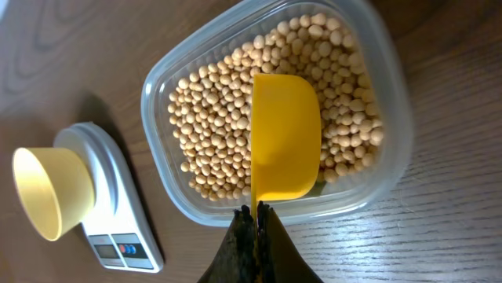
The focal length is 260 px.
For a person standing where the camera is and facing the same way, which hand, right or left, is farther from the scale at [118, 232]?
right
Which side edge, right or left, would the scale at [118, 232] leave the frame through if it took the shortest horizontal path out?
left
